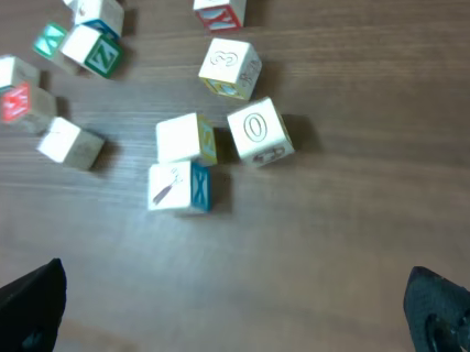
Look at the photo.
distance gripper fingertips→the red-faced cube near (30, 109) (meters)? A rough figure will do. 0.29 m
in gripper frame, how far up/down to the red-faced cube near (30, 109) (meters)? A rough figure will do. down: 0.02 m
